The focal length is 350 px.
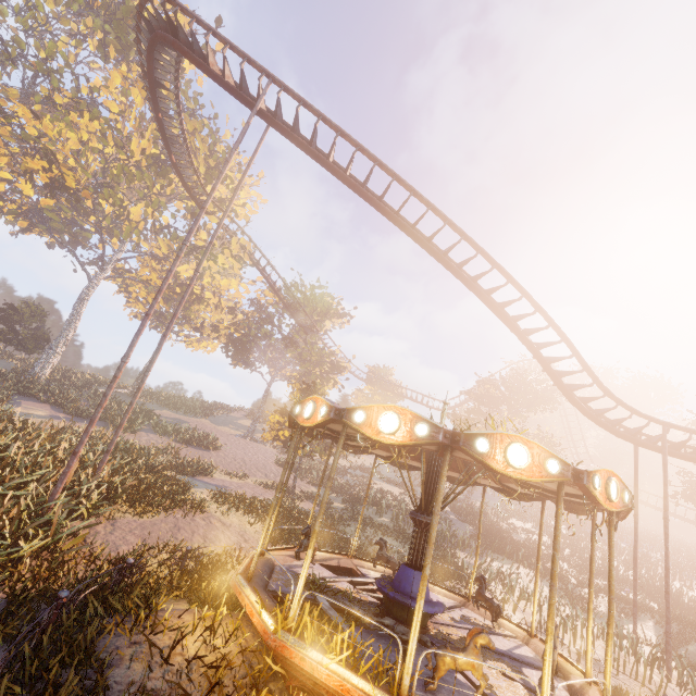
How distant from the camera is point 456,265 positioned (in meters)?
15.7

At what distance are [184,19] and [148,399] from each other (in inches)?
1557

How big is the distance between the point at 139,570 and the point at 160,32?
2082 cm

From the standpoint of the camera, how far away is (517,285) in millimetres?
14852

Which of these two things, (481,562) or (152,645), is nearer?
(152,645)

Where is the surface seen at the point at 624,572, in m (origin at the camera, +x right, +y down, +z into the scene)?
(21.42, 17.38, 26.94)

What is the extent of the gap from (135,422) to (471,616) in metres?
25.0

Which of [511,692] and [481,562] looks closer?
[511,692]

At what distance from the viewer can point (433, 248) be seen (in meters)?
15.1

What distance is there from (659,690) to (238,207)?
4947 centimetres

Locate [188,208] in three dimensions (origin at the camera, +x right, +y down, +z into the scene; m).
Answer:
(-17.50, -15.35, 38.22)

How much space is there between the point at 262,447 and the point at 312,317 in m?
16.6

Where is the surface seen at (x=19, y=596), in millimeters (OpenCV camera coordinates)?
(-5864, 4429, 6203)

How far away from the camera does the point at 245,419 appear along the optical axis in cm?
4841

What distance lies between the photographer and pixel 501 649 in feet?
25.3

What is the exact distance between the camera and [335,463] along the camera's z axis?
6.32 metres

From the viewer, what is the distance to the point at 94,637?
5.23 m

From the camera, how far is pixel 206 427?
1452 inches

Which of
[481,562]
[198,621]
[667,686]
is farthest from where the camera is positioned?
[481,562]

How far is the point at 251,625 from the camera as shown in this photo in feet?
20.6

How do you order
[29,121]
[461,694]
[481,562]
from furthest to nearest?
[29,121], [481,562], [461,694]

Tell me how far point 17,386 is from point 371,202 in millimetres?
28778
